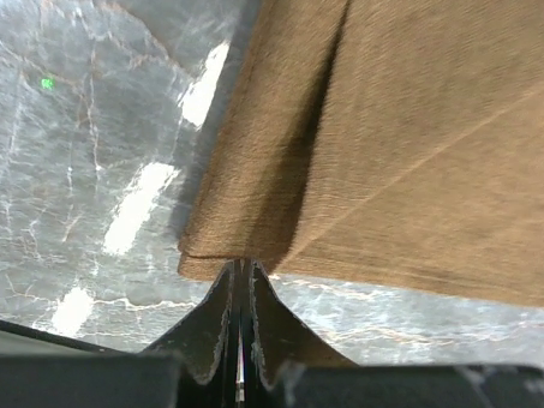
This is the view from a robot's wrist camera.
Operator: What is the distance between the camera and point (477, 126)? Roughly is fine.
Robot: 0.21 m or so.
Operator: Please report the distance between the lens and point (447, 4). Roughly is fine.
Robot: Its depth is about 0.17 m.
Operator: In this picture, how far from the camera is point (275, 275)? Roughly is fine.
Robot: About 0.22 m from the camera.
